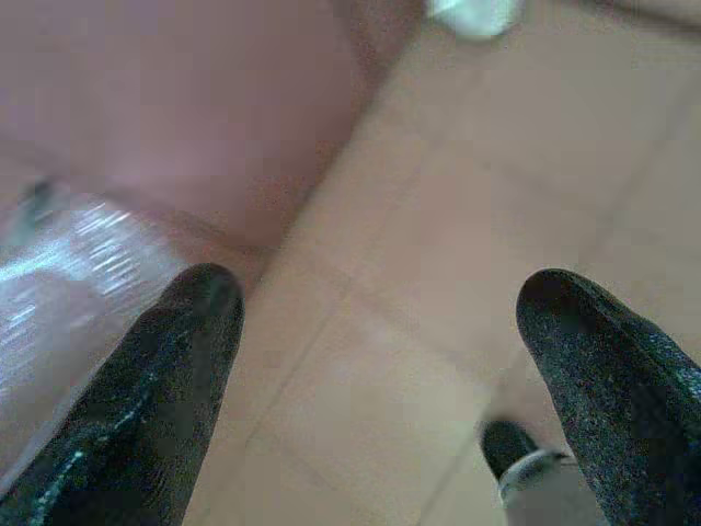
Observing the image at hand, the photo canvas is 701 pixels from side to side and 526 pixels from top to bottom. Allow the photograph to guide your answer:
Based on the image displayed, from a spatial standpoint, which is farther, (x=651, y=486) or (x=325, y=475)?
(x=325, y=475)

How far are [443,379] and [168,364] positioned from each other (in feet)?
2.151

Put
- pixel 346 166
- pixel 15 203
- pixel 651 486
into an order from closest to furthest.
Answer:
pixel 651 486, pixel 15 203, pixel 346 166

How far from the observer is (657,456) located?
0.204ft

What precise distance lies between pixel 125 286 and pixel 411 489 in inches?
19.74

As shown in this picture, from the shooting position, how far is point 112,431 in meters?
0.056

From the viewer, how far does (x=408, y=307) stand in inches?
28.21

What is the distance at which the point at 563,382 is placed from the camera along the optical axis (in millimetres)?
86

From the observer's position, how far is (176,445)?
6.8cm

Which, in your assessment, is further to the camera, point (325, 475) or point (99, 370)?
point (325, 475)

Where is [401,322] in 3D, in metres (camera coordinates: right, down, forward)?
(0.076, 0.097, 0.716)

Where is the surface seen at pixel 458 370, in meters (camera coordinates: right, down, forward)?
(0.157, 0.164, 0.673)

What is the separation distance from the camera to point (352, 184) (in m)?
0.797

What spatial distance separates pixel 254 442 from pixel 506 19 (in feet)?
2.840

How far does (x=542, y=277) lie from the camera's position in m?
0.098

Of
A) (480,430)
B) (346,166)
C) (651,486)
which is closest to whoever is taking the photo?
(651,486)

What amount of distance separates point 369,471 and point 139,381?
0.709 meters

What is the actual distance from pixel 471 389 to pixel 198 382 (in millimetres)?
644

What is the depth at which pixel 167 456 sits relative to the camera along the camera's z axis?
0.066 m

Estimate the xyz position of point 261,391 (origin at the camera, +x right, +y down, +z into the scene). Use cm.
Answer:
(-16.2, 22.6, 77.8)

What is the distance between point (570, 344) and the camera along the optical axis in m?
0.083

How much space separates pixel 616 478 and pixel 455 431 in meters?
0.640

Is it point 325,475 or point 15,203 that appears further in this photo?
point 325,475
